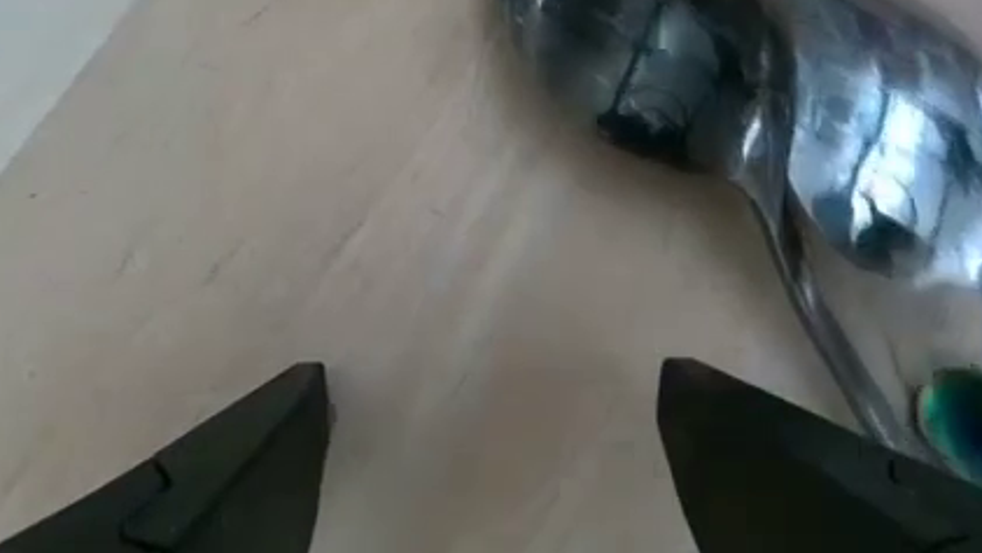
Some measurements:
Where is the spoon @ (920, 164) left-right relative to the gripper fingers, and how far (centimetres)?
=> 5.8 cm right
